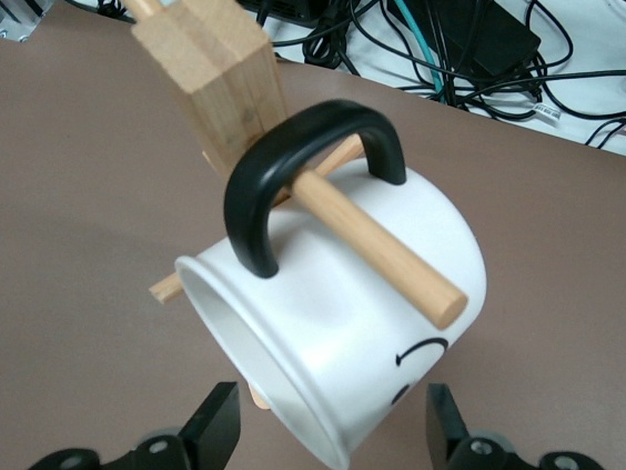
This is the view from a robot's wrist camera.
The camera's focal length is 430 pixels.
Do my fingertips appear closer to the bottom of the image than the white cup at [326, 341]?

Yes.

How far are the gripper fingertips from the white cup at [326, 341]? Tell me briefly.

The separation between the fingertips and the white cup at [326, 341] measures 2.1 in.

